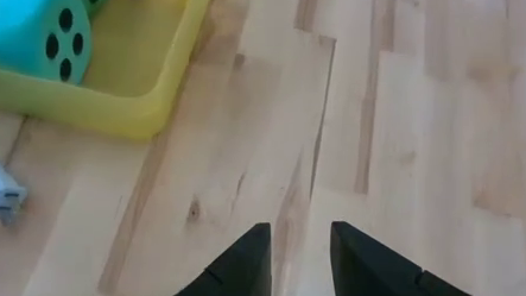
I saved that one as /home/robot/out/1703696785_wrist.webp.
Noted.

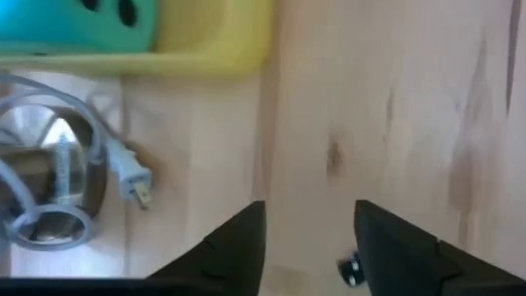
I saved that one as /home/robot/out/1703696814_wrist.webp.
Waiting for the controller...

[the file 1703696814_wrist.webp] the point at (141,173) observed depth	0.195 m
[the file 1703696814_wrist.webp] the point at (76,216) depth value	0.214 m
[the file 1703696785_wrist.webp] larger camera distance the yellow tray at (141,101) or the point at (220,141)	the point at (220,141)
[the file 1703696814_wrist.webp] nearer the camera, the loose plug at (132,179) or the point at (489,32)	the point at (489,32)
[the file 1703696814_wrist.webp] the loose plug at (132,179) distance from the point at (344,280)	0.138 m
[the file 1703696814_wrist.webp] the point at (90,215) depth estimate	0.224 m
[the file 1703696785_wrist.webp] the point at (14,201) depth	0.255 m
